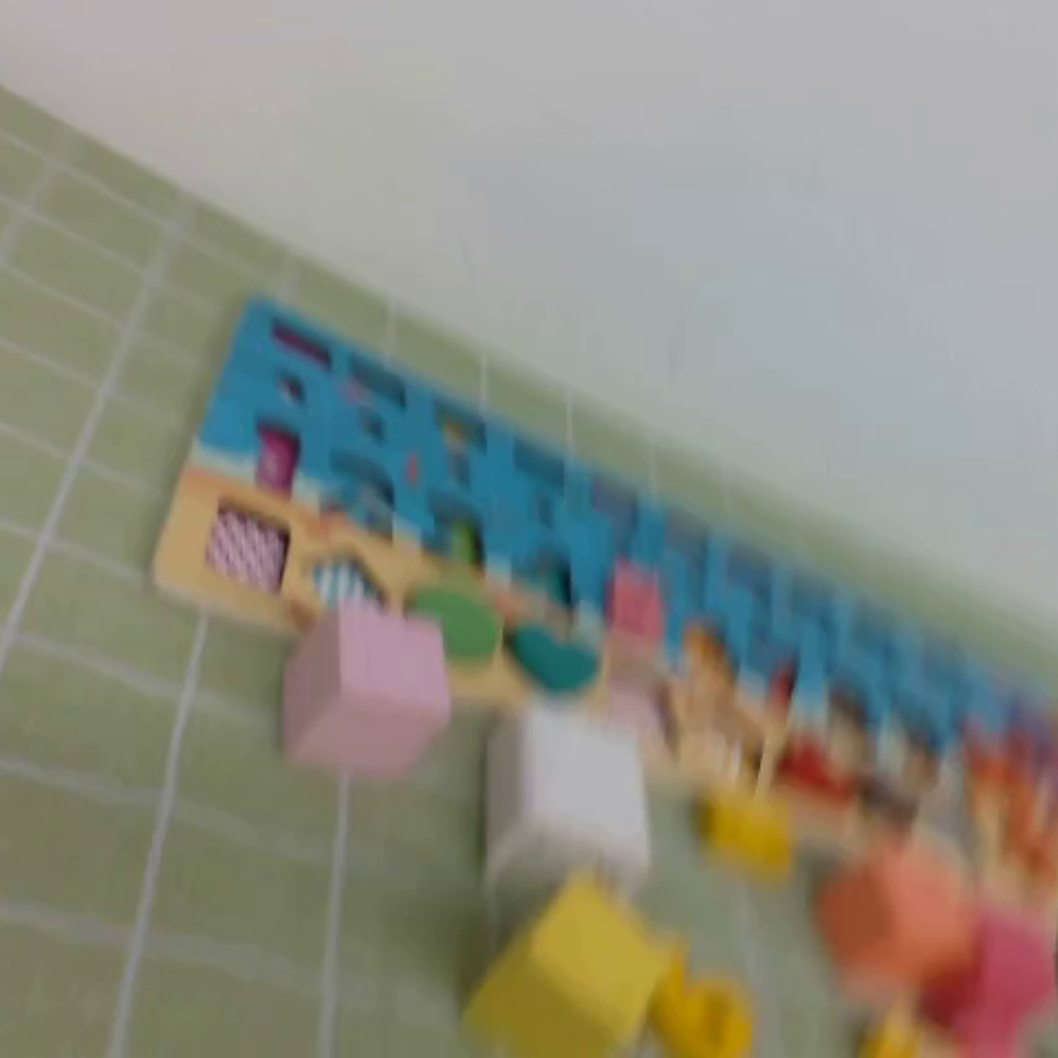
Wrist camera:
Q1. When pixel columns are numbered from the left, which object has the smaller column index, the pink block @ [366, 699] or the white block @ [567, 810]?
[A] the white block
[B] the pink block
A1. [B] the pink block

Q2. Which way should the yellow cube @ [743, 825] slide to get closer to the centre of the photo, left or right?
[A] left
[B] right
A2. [A] left

Q3. Is the orange cube @ [895, 913] neither left of the centre nor in the exact middle of the photo?
[A] no
[B] yes
A3. [B] yes

Q4. If pixels are streamed from the bottom row upward, does the pink block @ [366, 699] arrive before the orange cube @ [895, 913]?
[A] yes
[B] no
A4. [B] no

